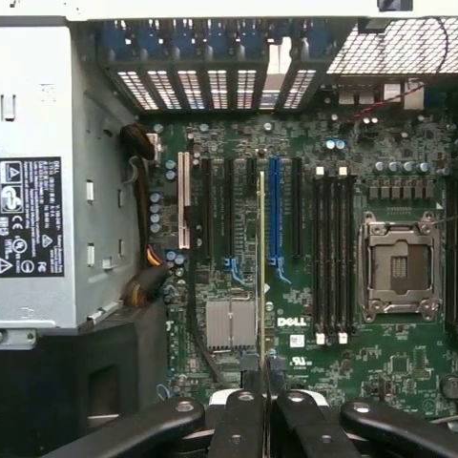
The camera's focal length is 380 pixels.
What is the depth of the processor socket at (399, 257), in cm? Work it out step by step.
True span ≈ 8.2 cm
Edges: (399, 223), (399, 312)
Span in the image = 312 - 223 = 89 px
Distance from the camera = focal length · true span / span in the image = 380 · 8.2 / 89 = 35.0 cm
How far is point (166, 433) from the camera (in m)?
0.08
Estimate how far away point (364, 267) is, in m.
0.34
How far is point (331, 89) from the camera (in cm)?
32.1
